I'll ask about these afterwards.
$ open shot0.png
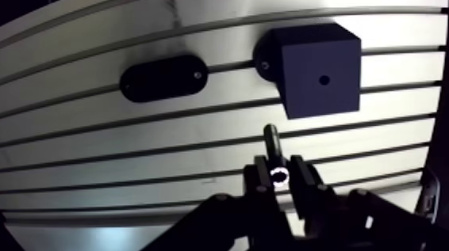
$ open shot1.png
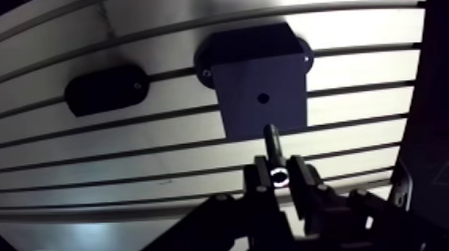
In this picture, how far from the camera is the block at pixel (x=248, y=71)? 9.2 in, roughly.
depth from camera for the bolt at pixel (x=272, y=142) 7.5 in, roughly.
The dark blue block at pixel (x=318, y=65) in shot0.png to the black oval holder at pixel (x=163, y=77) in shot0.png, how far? I'd say 6.5 in.
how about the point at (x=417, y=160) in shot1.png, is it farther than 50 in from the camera Yes.
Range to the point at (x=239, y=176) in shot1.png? It's 16.1 in away.
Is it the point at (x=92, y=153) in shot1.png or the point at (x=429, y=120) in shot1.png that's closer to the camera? It's the point at (x=92, y=153) in shot1.png.
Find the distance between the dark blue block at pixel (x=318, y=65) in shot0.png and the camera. I'd estimate 10.2 in.
